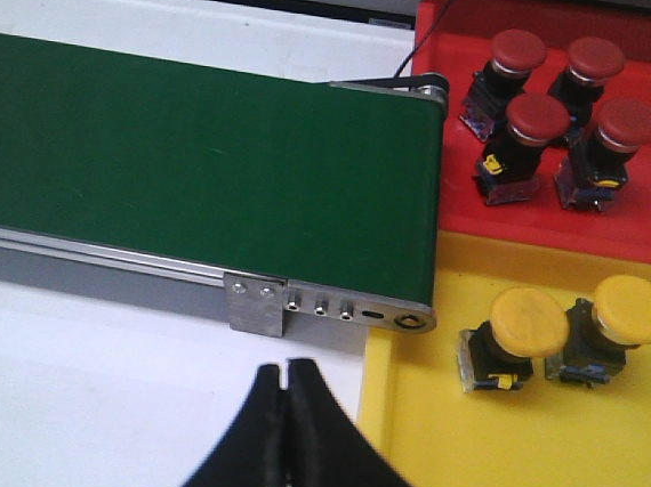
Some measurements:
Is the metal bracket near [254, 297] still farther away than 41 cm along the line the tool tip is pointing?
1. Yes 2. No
2. No
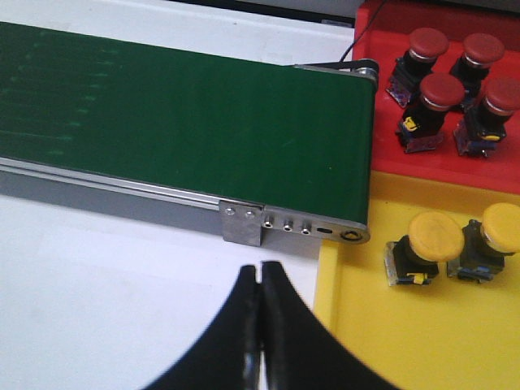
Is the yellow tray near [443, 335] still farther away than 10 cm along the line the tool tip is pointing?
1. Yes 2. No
1. Yes
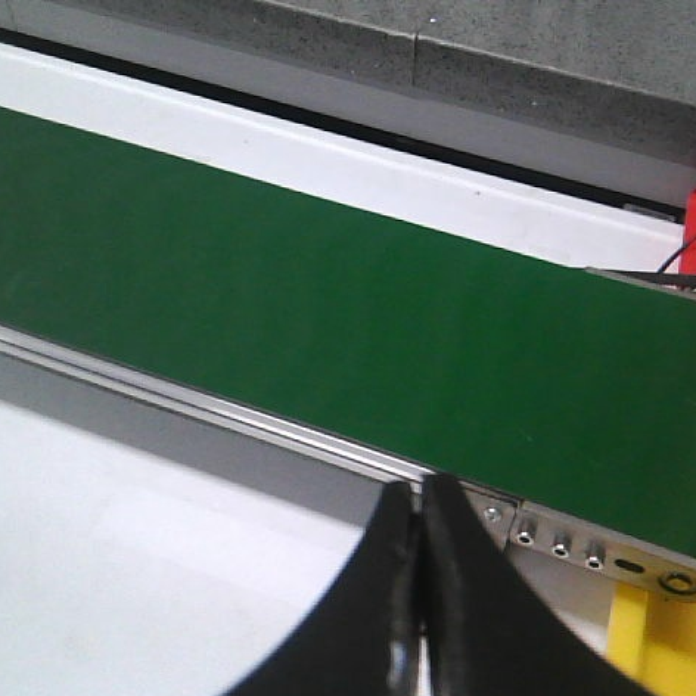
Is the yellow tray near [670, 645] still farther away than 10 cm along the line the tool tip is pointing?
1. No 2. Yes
2. Yes
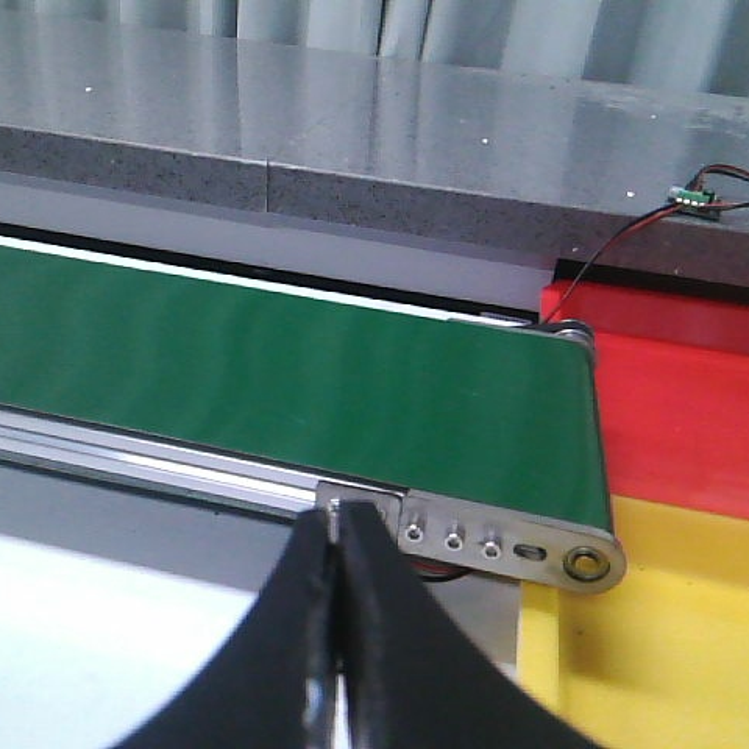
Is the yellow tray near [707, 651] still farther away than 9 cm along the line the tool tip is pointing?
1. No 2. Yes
2. Yes
